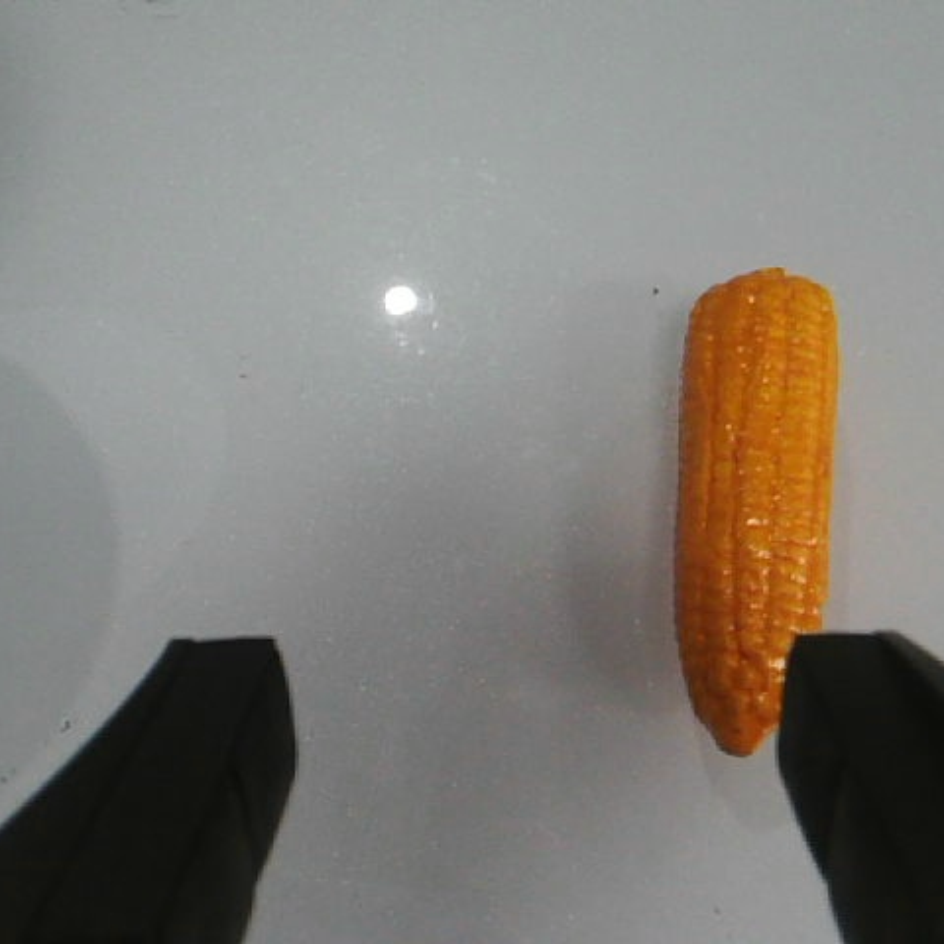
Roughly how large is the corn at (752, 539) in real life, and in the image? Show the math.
Physical size: about 13.3 cm
Edges: (742, 754), (765, 271)
Size in the image = sqrt((765 - 742)^2 + (754 - 271)^2) = 484 px
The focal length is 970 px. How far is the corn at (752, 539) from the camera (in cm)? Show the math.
Distance from the camera = focal length * physical size / size in the image = 970 * 13.3 / 484 = 26.7 cm
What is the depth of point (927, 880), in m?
0.078
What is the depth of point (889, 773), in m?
0.086
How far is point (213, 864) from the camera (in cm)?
8.4
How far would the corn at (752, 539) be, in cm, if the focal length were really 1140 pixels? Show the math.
Distance from the camera = focal length * physical size / size in the image = 1140 * 13.3 / 484 = 31.3 cm
